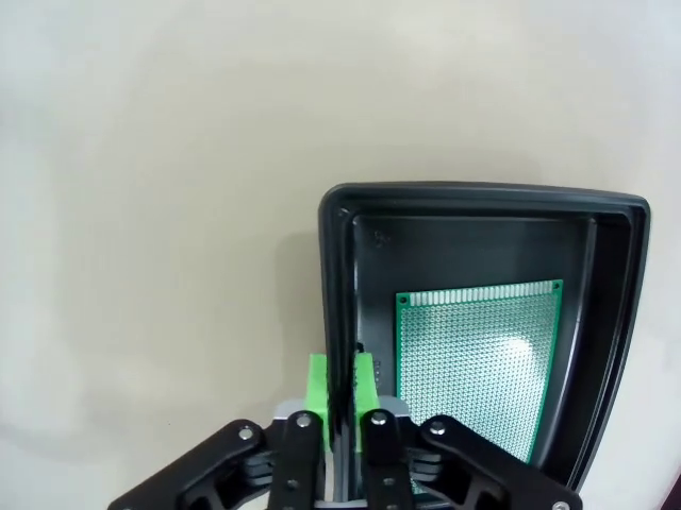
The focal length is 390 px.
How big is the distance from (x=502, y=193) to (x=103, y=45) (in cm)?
17.4

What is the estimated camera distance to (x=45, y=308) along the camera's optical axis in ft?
0.498

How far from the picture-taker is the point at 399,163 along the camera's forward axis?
0.145 metres

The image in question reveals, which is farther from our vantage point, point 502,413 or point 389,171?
point 502,413

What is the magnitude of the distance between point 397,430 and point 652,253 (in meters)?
0.171

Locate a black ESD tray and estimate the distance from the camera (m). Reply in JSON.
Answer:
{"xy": [612, 340], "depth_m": 0.143}

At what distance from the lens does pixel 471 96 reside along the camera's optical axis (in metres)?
0.140

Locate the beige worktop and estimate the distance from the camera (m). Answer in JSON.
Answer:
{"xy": [161, 213], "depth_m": 0.145}

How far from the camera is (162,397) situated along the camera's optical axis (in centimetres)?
16.4

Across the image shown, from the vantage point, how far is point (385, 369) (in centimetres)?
16.2

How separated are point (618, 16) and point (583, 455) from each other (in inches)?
9.08

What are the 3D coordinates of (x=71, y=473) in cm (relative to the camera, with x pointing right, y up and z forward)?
(-17.4, -13.9, 17.6)

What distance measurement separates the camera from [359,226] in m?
0.148

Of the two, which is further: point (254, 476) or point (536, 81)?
point (536, 81)

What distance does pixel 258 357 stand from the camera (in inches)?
6.32

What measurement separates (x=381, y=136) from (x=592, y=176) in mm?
101

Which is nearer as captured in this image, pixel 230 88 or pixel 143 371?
pixel 230 88

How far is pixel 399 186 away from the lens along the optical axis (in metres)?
0.113

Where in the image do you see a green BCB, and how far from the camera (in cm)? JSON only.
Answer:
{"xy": [474, 367], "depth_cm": 16.4}

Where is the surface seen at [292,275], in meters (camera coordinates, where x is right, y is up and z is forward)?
(-0.019, -0.006, 0.153)
